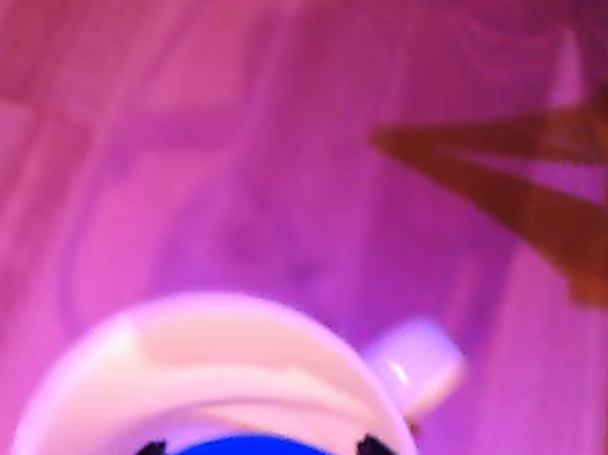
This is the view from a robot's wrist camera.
Which has the larger depth value, the spot at pixel (47, 445) or the coffee cup at (177, 382)?
the coffee cup at (177, 382)

How far would I have to move to get from the coffee cup at (177, 382) to the spot at pixel (539, 161) in a straight line?
15.3 cm

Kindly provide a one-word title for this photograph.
Mug

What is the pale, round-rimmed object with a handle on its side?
A mug

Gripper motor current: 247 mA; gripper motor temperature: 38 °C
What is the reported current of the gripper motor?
The reported gripper motor current is 247 mA.

in the picture how much farther away the spot at pixel (198, 59) is than the spot at pixel (123, 411)
10.3 cm

How far away from the viewer does the spot at pixel (539, 161) sit?
30.7 cm

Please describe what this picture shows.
The picture is a blurry, pink-tinted view of a pale mug on a wood-grained surface, with a brown, pointed shape at the right and a blue, rounded shape at the bottom edge.

